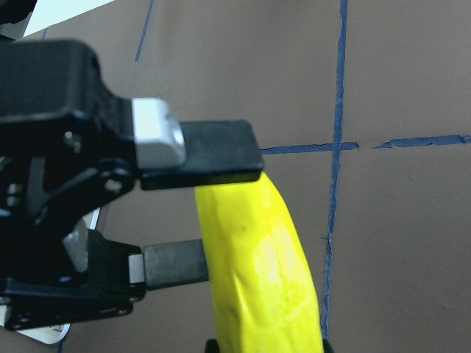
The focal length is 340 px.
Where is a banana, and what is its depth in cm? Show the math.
Location: (266, 307)
Edges: (209, 275), (306, 260)
Size in pixels = √((306 - 209)² + (275 - 260)²) = 98 px
True size ≈ 3.8 cm
Distance = focal length · true size / size in pixels = 340 · 3.8 / 98 = 13.2 cm
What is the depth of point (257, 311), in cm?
12.0
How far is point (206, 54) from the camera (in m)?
0.574
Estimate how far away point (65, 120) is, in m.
0.084
